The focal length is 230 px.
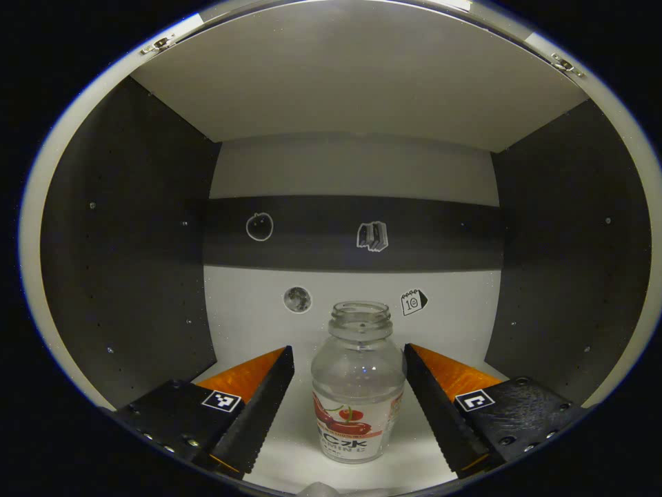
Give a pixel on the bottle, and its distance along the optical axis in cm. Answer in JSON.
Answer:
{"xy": [358, 382], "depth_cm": 10.6}

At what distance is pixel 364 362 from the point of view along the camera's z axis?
4.48 inches

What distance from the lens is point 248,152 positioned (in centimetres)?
29.4

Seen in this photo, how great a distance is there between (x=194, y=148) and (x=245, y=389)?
31.8 centimetres

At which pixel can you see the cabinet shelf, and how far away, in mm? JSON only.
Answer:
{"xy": [267, 324], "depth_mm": 292}

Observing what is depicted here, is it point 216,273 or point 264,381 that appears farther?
point 216,273

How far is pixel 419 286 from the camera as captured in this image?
0.286m

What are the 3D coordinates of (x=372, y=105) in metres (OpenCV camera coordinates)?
(0.043, -0.194, 0.212)

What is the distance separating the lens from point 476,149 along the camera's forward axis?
28.5 centimetres

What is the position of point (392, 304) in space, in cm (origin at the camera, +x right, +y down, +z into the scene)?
(8.3, 8.6, 28.7)

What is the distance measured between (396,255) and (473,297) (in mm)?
149

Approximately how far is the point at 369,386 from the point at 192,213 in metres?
0.305

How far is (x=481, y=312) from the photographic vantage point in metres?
0.283

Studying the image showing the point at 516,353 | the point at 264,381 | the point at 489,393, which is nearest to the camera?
the point at 489,393

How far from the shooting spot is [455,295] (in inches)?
11.21

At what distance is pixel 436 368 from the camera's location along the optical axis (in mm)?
102

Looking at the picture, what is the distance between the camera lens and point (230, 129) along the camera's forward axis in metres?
0.254

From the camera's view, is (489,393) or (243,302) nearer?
(489,393)

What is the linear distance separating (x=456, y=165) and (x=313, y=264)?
27.7cm
